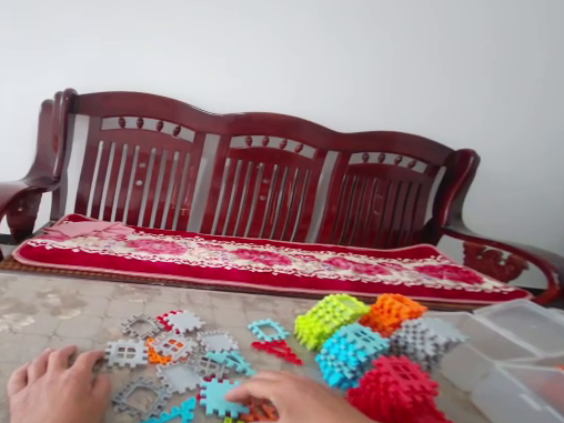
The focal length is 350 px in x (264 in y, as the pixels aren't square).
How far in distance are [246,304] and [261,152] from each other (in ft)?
3.160

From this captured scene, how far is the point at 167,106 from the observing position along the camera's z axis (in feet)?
4.100

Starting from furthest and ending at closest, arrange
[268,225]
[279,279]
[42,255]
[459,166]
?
[459,166] > [268,225] > [279,279] > [42,255]

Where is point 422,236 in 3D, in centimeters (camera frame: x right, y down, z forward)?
(58.8, 14.8, 171.8)

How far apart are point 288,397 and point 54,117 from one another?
129.5cm

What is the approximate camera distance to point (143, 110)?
121.1cm

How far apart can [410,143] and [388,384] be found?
144.2cm

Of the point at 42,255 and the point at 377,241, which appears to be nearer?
the point at 42,255

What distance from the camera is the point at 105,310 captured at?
1.610 ft

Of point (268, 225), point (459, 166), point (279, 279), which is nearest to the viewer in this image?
point (279, 279)

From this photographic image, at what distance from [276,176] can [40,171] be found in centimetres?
89.9

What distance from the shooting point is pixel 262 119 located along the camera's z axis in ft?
4.592

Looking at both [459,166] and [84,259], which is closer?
[84,259]

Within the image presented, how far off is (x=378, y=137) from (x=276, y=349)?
4.353ft

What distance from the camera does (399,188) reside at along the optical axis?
166.7 cm

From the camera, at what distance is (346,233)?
5.281ft

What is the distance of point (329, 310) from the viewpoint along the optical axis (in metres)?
0.533

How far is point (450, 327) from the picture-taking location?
20.41 inches

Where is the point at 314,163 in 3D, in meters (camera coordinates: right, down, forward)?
(0.115, -0.257, 1.505)

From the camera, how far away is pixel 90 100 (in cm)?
112.9

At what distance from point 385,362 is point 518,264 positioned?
3.949 ft

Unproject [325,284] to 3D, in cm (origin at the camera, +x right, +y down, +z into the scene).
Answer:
(11.5, 28.1, 104.9)
